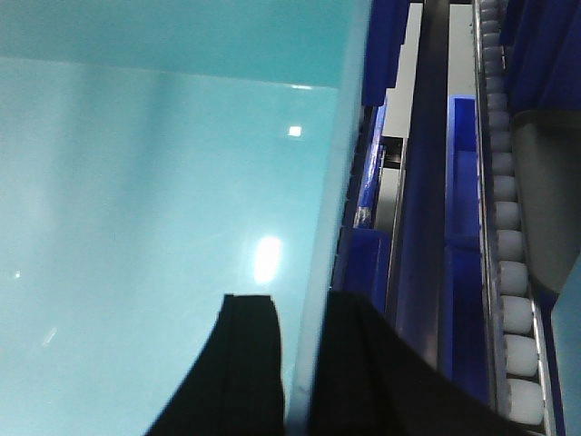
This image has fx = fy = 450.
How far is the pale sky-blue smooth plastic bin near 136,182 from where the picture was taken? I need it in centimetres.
~21.7 centimetres
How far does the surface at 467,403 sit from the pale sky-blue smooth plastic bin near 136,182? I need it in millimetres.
~183 millimetres
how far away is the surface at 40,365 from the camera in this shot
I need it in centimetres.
~20.2 centimetres
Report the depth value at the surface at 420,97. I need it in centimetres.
~48.7 centimetres
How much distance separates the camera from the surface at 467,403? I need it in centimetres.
~7.0 centimetres
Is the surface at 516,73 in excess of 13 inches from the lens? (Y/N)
Y
